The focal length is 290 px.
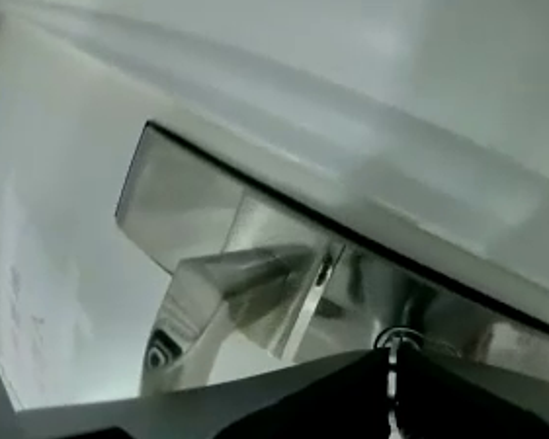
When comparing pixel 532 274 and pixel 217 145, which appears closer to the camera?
pixel 532 274

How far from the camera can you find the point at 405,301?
10.7 cm

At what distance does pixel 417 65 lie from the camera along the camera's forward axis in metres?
0.079

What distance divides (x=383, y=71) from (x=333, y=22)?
2.8 centimetres

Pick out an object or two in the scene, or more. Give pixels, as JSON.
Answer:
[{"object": "thin key", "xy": [391, 387]}, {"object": "round lock cylinder", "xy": [395, 344]}]

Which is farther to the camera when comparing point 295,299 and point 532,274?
point 295,299

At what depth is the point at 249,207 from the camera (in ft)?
0.470

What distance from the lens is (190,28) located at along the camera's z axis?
5.21 inches

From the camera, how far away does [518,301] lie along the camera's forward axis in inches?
3.38

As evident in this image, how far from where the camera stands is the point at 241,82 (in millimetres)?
120

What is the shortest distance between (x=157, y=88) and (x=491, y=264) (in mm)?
172

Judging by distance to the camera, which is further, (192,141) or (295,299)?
(192,141)

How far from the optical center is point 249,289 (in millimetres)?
105

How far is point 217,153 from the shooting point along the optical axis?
0.160 meters

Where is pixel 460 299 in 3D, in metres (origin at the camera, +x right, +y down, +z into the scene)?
(0.069, 0.033, 0.096)

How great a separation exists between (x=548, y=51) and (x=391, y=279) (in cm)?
10.1

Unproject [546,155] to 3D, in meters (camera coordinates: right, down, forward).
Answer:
(0.080, -0.020, 0.062)

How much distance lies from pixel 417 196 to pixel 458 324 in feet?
0.187
